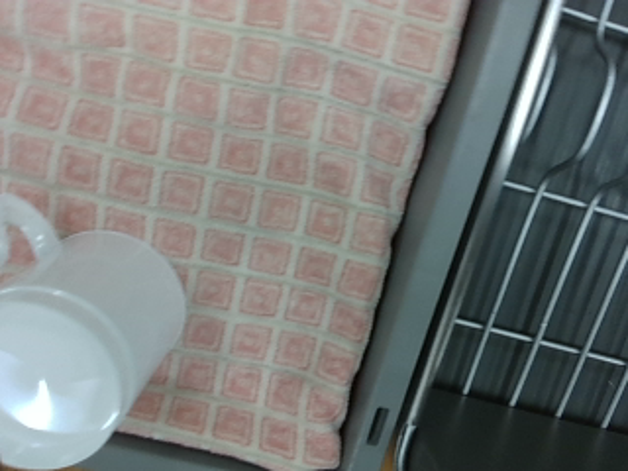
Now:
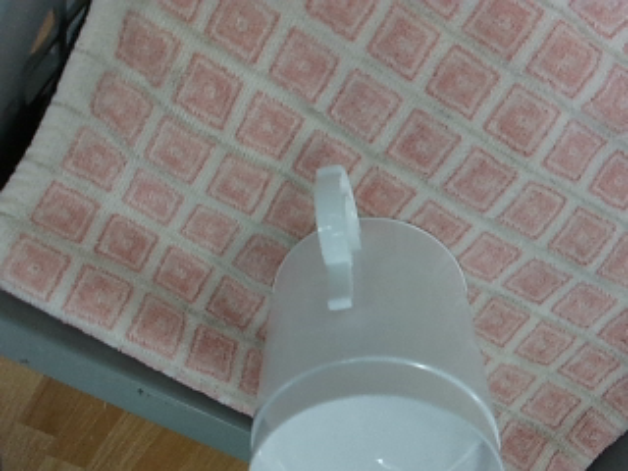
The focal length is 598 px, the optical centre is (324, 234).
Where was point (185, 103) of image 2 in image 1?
out of view
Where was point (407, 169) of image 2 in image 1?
[81, 189]
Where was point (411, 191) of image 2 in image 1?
[93, 205]
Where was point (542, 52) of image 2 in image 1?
[134, 83]
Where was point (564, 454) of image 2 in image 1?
[317, 389]
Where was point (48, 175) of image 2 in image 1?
out of view
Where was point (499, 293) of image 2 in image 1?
[201, 266]
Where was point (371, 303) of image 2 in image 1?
[26, 271]
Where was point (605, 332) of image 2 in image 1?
[298, 273]
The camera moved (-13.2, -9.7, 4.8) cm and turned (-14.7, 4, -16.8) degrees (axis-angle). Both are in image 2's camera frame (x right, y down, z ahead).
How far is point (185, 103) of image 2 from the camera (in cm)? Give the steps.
In image 1: out of view, so can't triangulate
Estimated depth ≈ 18.7 cm
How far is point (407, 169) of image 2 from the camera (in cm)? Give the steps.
In image 1: (81, 189)
Lens distortion: small
Without the rotation = (81, 189) rotated by (14.7, -4, 16.8) degrees = (62, -58)
Shift in x = 62 - 407 = -345 px
Pixels from centre = 62 - 324 = -262 px
Depth = (focal length · move right - pixels from centre · move ahead) / shift = (598 · (-13.2) - (-262) · 4.8) / (-345) = (-7893.6 - (-1257.6)) / (-345) = -6636 / (-345) = 19.2 cm
